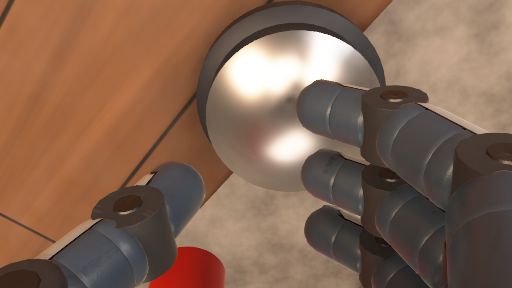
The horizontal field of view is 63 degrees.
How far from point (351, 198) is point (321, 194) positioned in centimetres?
1.1

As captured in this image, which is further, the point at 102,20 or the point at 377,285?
the point at 102,20

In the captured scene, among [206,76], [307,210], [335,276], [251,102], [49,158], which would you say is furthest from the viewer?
[335,276]

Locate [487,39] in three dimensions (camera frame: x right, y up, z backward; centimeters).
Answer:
(59.6, 26.9, -107.4)

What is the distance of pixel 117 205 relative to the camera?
0.111 metres

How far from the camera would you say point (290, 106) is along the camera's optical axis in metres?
0.186

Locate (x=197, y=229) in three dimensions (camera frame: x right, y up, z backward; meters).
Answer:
(-0.191, -0.280, -1.365)

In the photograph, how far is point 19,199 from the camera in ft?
0.869

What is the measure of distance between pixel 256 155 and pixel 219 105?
3.0cm

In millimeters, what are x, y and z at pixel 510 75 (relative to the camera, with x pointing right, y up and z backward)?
(684, 184, -1121)

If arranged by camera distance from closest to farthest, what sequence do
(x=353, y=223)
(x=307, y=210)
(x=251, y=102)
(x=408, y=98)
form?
(x=408, y=98) → (x=353, y=223) → (x=251, y=102) → (x=307, y=210)

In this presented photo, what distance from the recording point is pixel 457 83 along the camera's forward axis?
113.1cm

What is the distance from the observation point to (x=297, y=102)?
120mm

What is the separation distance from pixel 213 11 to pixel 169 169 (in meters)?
0.112

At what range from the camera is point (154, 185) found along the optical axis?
0.119 m

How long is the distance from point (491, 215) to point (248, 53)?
0.139 meters

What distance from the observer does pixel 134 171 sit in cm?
25.5

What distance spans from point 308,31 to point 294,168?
0.065m

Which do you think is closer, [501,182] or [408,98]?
[501,182]

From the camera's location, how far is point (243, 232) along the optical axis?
4.504 feet

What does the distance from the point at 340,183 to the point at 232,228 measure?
1.276 metres

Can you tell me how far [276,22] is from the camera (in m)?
0.197
